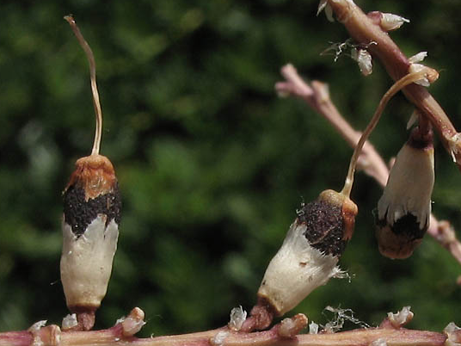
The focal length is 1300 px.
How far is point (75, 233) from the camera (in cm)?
4.4
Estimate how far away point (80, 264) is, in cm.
4.4
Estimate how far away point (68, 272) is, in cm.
4.4
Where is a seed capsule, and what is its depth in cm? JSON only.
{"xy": [90, 220], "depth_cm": 4.4}
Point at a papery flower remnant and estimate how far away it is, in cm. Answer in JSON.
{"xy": [406, 198], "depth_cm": 4.6}
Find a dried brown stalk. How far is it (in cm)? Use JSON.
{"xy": [381, 175], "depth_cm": 5.8}
